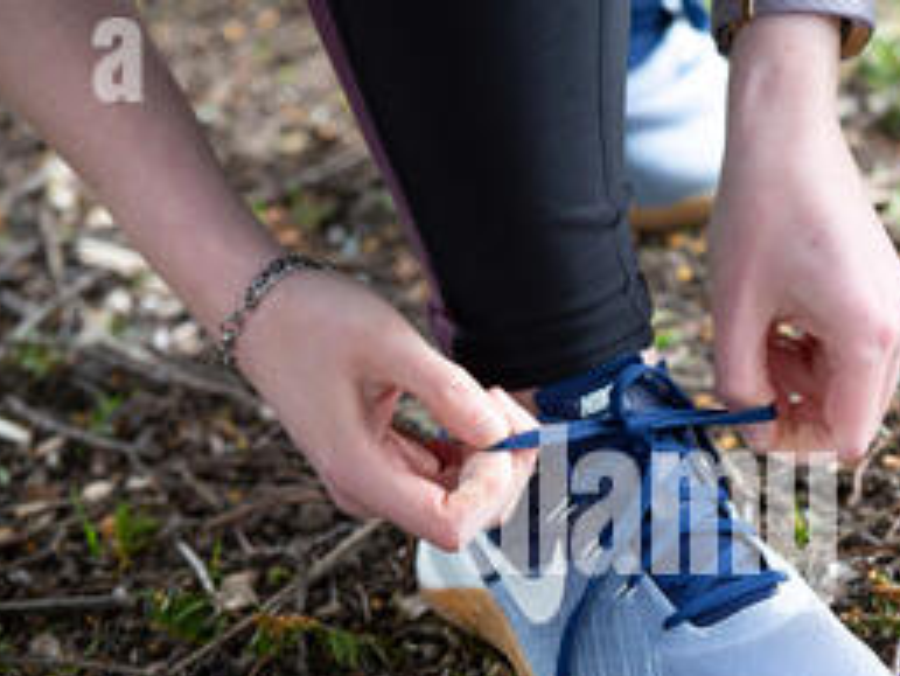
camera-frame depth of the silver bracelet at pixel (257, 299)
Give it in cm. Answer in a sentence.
The z-distance from the camera to the silver bracelet at pixel (257, 299) is 84.0 cm.

